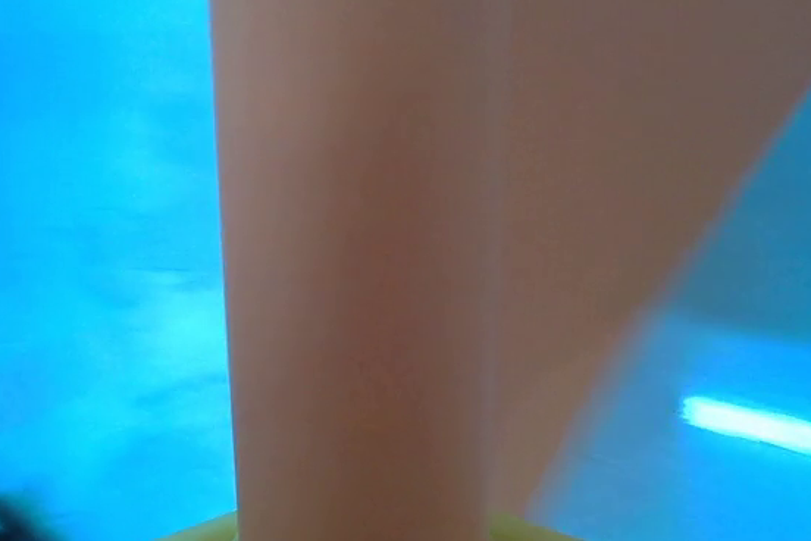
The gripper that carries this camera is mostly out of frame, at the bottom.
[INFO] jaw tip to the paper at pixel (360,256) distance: 5.9 centimetres
